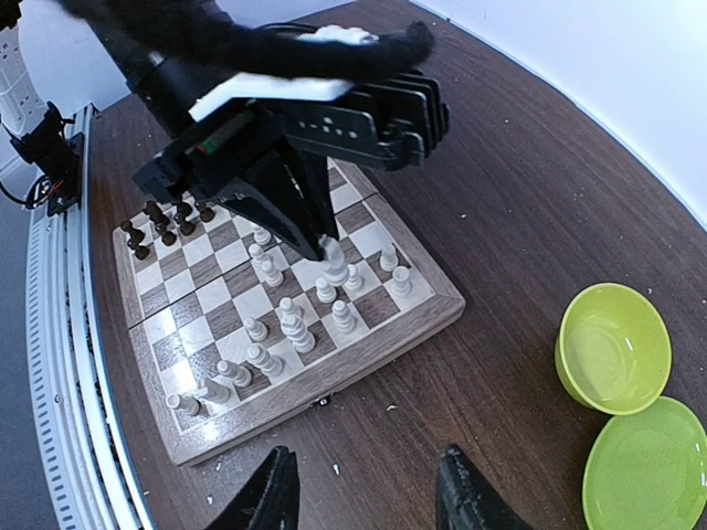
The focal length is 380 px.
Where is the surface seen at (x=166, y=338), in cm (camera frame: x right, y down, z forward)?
(-17.9, 7.1, 31.3)

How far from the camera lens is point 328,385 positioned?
28.4 centimetres

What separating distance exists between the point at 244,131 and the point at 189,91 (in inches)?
1.26

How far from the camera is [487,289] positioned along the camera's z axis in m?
0.339

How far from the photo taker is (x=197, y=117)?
134mm

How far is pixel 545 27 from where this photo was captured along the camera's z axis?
45.5 centimetres

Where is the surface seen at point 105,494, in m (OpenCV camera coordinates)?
(-0.251, 0.229, 0.262)

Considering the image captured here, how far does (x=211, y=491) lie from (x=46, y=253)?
0.414 meters

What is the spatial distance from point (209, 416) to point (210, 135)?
0.237 metres

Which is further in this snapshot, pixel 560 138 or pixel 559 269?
pixel 560 138

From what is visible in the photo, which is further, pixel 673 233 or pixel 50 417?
pixel 673 233

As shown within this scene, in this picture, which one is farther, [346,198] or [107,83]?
[107,83]

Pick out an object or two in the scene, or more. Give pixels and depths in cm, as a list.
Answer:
- board (331, 375): 28.8 cm
- green plate (646, 464): 23.3 cm

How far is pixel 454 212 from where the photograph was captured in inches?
15.14

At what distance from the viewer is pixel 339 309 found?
0.271 metres

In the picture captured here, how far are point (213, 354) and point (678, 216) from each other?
557 millimetres

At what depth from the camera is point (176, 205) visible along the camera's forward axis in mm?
391

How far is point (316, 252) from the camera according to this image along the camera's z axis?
0.205 metres
